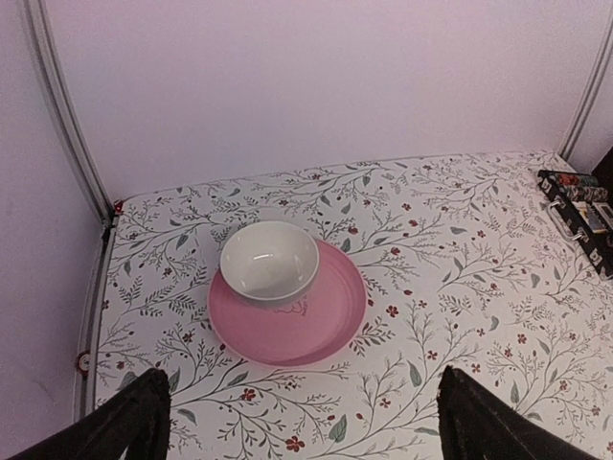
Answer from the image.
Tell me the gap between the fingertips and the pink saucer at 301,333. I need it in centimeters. 29.8 cm.
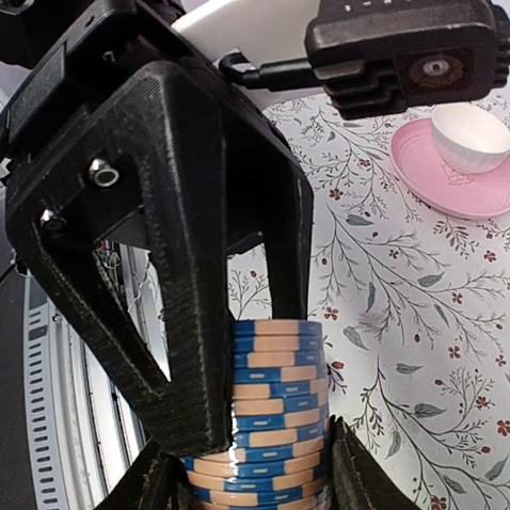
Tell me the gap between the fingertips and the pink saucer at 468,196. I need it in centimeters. 44.5 cm.
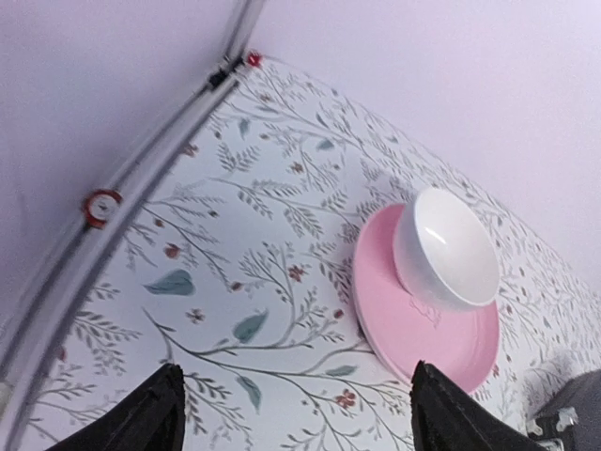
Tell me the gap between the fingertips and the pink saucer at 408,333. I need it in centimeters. 19.8 cm.
